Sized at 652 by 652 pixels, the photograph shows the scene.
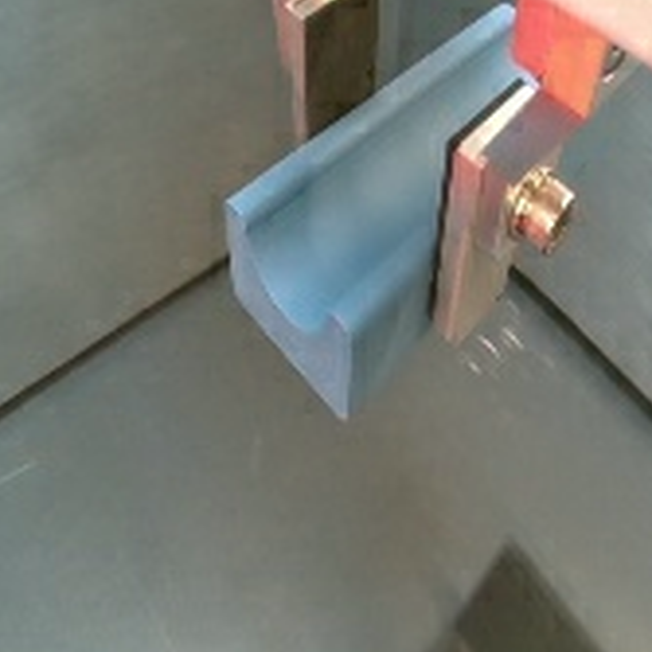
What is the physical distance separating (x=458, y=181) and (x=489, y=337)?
252 millimetres

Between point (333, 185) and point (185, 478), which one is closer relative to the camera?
point (333, 185)

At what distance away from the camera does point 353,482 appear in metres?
0.31

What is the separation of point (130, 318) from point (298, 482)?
0.394 ft

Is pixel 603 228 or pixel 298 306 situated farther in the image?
pixel 603 228

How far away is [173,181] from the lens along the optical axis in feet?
1.16

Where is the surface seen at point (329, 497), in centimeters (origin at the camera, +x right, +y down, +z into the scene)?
(0.2, 6.5, 30.5)

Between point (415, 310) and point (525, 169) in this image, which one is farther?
point (415, 310)

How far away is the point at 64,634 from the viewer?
272 millimetres

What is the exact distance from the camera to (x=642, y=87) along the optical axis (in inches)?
13.26

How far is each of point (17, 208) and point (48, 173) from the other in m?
0.02

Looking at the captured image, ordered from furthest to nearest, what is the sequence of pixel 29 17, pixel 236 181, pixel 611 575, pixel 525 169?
pixel 236 181 → pixel 29 17 → pixel 611 575 → pixel 525 169

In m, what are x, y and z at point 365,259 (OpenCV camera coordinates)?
(0.009, -0.011, 0.135)

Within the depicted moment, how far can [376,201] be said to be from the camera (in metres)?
0.14

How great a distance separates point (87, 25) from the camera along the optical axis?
1.077 feet

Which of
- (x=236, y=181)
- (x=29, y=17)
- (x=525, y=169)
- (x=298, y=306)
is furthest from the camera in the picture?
(x=236, y=181)

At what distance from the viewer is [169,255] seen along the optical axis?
355 millimetres

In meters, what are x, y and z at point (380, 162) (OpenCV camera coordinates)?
(0.013, -0.029, 0.147)

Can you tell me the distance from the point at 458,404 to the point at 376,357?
0.701 feet

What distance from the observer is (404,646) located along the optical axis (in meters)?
0.27

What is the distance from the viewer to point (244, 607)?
27.9cm

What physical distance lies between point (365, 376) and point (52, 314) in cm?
25.1

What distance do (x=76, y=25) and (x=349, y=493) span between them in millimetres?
230
